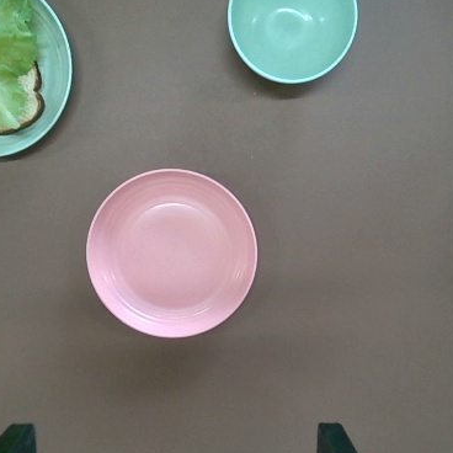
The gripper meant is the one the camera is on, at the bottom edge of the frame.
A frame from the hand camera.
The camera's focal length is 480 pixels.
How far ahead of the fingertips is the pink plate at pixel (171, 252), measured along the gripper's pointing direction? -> 413 millimeters
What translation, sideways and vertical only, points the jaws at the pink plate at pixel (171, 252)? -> Left 34 millimeters; up 27 millimeters
